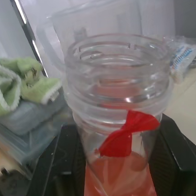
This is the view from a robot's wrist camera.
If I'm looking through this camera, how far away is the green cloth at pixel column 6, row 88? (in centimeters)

31.2

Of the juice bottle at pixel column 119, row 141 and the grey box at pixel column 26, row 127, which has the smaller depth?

juice bottle

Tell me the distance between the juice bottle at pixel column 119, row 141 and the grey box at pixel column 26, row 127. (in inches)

11.1

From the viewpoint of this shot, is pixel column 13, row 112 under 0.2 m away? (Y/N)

N

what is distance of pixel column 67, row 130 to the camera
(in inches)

2.7

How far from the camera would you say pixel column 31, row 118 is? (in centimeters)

31.2

